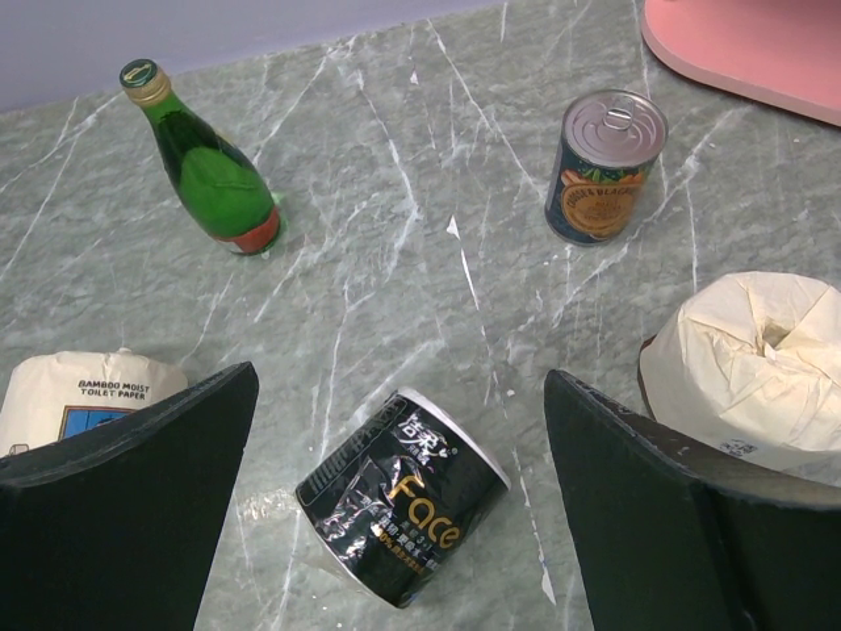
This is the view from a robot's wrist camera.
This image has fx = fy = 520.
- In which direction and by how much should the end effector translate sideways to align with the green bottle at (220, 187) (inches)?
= 6.1 left
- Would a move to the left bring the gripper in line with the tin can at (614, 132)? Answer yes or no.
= no
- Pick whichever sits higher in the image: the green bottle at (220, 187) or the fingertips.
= the green bottle at (220, 187)
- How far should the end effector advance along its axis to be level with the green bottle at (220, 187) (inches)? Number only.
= 10.0
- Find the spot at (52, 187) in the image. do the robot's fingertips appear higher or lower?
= lower
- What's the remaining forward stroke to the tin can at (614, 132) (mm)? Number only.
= 261
